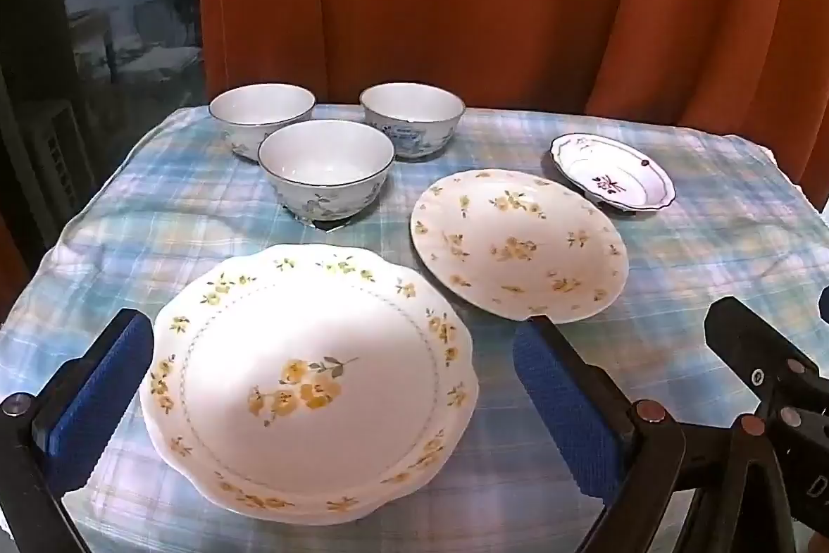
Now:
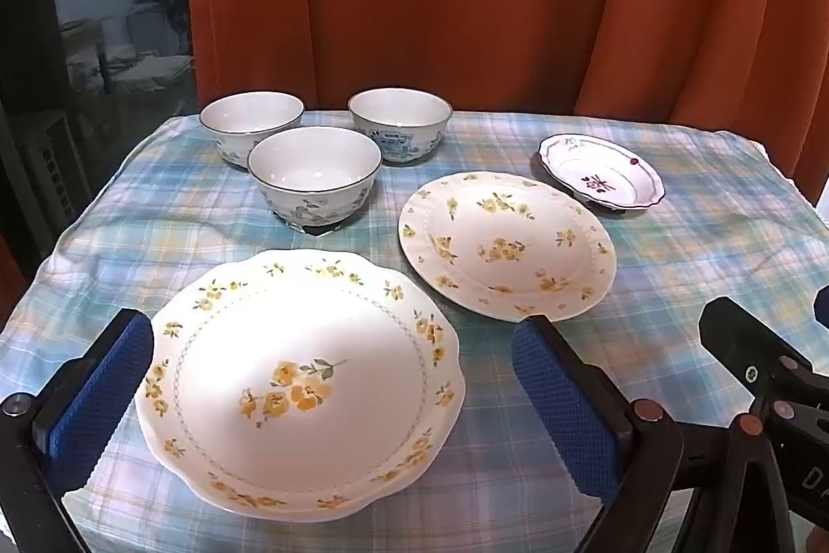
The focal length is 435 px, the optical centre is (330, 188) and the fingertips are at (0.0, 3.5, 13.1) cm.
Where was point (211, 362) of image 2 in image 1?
[219, 358]
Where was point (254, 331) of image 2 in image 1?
[263, 327]
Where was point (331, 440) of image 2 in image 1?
[340, 440]
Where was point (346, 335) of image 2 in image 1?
[357, 333]
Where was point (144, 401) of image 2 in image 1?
[149, 397]
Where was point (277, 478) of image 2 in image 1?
[285, 478]
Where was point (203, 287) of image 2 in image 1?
[211, 281]
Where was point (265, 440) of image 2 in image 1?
[273, 439]
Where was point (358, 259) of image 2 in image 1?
[369, 255]
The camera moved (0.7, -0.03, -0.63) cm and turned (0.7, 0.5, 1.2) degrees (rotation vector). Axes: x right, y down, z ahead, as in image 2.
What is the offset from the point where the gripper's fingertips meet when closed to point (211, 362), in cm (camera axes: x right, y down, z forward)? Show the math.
Match in image 1: (219, 358)
Lens distortion: too large to triangulate
Depth by eye ~ 27.9 cm
Right of the camera ~ -8.3 cm
Down from the camera ~ 12.2 cm
From the fingertips = (right, down, depth) - fingertips = (-8.3, 12.2, 27.9) - (0.0, 3.5, 13.1) = (-8.3, 8.7, 14.8) cm
Between the fingers? no
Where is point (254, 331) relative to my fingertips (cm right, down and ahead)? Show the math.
Match in image 1: (263, 327)
Lens distortion: small
With the camera's turn undone = (263, 327) rotated by (-0.7, -0.5, -1.2) degrees = (262, 334)
Disparity in x = 262 - 254 = 8 px, too small to triangulate
Depth by eye ~ 30.4 cm
Right of the camera ~ -5.6 cm
Down from the camera ~ 10.5 cm
From the fingertips = (right, down, depth) - fingertips = (-5.6, 10.5, 30.4) - (0.0, 3.5, 13.1) = (-5.6, 7.0, 17.3) cm
Between the fingers? no
